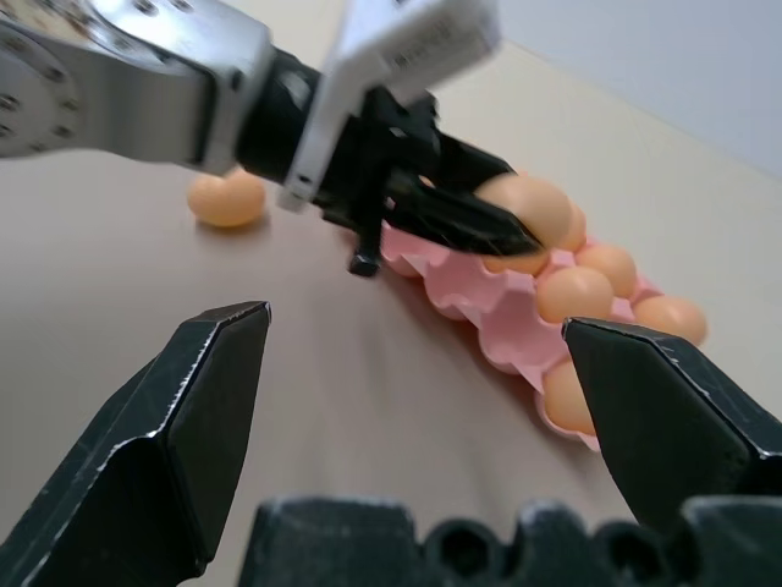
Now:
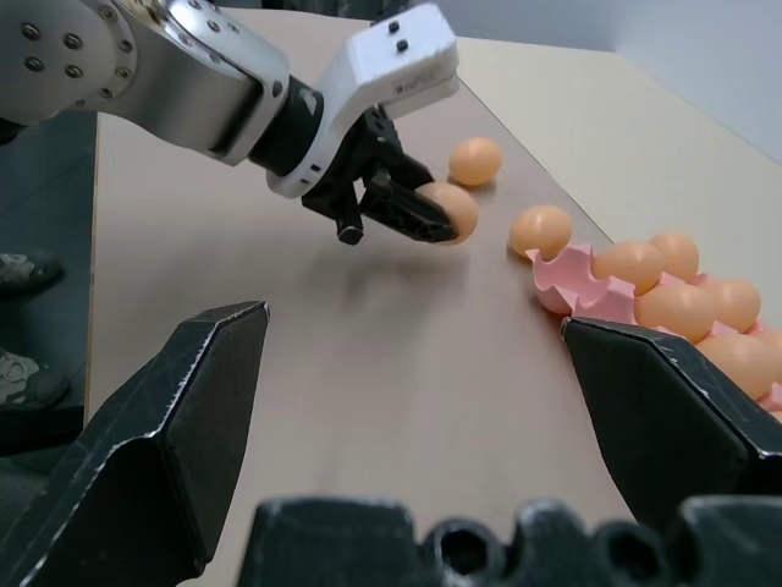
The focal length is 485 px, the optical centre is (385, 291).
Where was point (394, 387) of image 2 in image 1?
hidden
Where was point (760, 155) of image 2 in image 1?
[523, 56]
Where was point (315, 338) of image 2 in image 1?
[122, 335]
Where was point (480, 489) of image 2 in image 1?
[324, 424]
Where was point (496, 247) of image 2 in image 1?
hidden
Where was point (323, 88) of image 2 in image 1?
moved
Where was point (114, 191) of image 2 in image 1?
out of view
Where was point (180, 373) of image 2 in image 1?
on the gripper
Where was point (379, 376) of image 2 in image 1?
hidden
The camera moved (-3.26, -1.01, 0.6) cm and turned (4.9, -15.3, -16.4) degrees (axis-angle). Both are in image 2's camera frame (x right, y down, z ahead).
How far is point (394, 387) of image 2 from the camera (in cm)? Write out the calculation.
Same point in image 1: hidden, so can't triangulate
Depth by eye: about 25.6 cm
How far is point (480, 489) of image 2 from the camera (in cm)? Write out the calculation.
Same point in image 1: (324, 424)
Lens distortion: small
With the camera's turn undone = (324, 424) rotated by (-4.9, 15.3, 16.4) degrees = (411, 463)
Parallax in x = 411 - 480 = -69 px
Pixels from centre = 411 - 385 = 26 px
Depth = (focal length * move right - pixels from centre * move ahead) / parallax = (485 * (-3.26) - 26 * 0.6) / (-69) = (-1581.1 - 15.6) / (-69) = -1596.7 / (-69) = 23.1 cm
